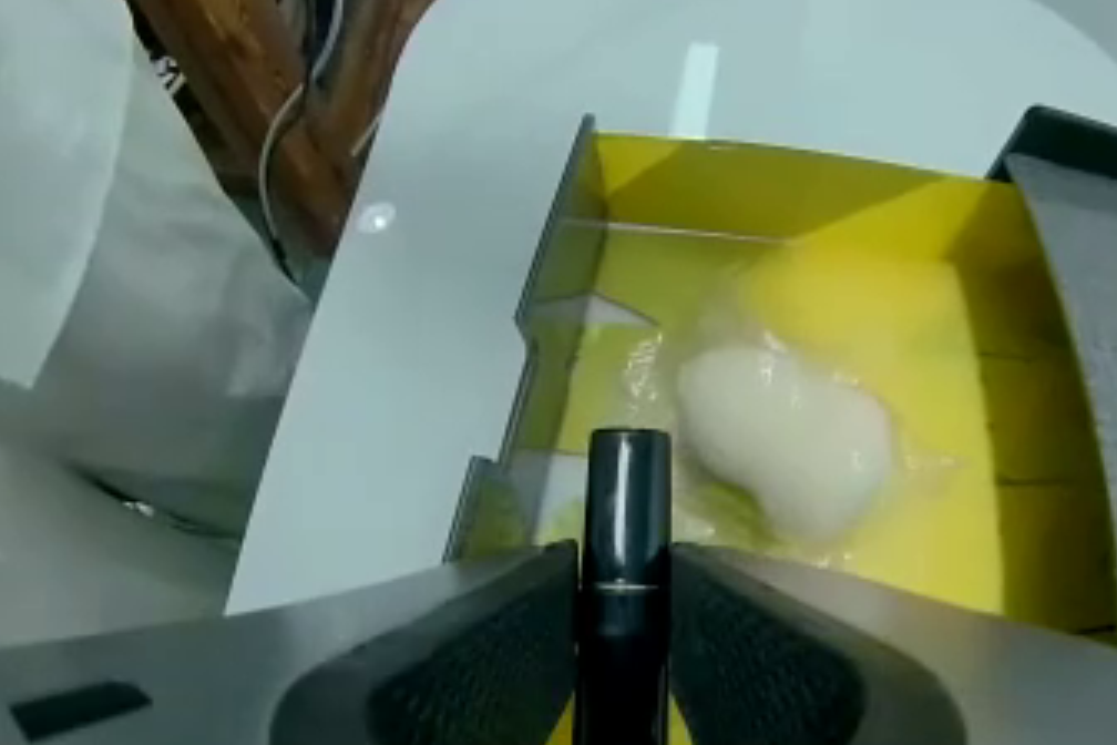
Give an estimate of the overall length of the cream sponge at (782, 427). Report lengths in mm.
Roughly 57 millimetres
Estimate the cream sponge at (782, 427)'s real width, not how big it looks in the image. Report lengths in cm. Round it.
Roughly 4 centimetres
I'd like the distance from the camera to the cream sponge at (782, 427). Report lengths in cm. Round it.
Roughly 11 centimetres
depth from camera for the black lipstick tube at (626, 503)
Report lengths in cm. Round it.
Roughly 12 centimetres
